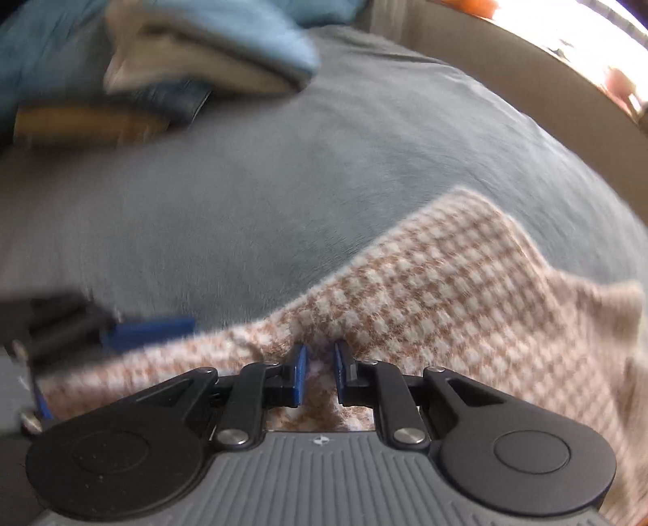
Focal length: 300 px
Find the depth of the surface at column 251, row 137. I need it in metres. around 0.292 metres
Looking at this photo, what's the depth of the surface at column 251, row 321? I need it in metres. around 0.183 metres
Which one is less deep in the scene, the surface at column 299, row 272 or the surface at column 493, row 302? the surface at column 493, row 302
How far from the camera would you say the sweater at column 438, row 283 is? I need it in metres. around 0.163 metres
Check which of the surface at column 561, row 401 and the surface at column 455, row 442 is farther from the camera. the surface at column 561, row 401
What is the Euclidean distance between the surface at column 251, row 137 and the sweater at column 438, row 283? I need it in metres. around 0.242 metres
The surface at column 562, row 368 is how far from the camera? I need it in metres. around 0.151 metres
